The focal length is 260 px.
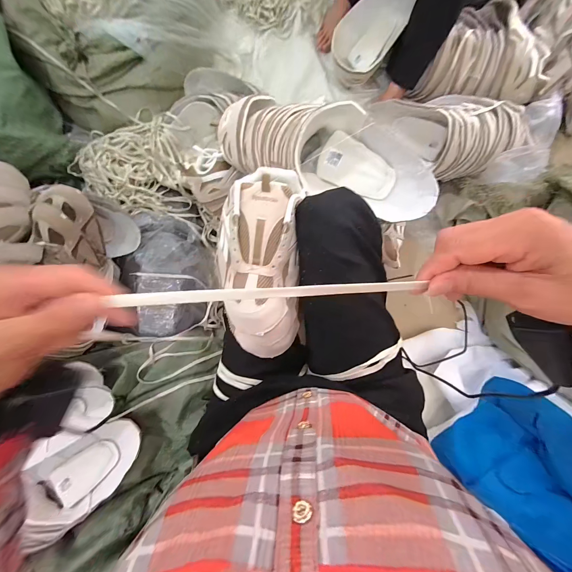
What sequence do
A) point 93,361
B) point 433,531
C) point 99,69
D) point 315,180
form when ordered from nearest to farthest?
point 433,531
point 315,180
point 93,361
point 99,69

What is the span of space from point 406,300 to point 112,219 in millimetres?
824

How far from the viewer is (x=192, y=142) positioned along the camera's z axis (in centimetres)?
76.4

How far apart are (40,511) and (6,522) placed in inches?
20.98

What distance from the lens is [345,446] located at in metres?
0.194

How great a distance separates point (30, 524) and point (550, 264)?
874mm

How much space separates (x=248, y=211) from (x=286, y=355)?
0.793 ft

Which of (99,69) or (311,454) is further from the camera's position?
(99,69)

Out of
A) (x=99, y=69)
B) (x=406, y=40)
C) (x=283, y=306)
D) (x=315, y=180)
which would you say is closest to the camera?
(x=283, y=306)

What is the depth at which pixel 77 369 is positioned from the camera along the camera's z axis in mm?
561

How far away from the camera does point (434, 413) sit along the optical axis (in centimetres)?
68.5

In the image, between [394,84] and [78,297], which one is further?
[394,84]

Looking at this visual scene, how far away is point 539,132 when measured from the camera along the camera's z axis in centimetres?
67.2

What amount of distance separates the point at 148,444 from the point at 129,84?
40.54 inches

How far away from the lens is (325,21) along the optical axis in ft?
2.823

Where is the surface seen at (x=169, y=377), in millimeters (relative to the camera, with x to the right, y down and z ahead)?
(-298, 233, 654)

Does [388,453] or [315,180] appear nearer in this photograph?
[388,453]

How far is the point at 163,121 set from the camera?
752 millimetres

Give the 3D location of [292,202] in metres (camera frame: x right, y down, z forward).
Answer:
(0.009, -0.115, 0.355)

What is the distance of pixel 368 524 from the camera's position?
5.70 inches

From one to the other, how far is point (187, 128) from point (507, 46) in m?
0.830

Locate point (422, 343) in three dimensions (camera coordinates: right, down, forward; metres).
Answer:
(0.364, 0.154, 0.686)

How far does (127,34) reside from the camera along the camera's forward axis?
74.2cm
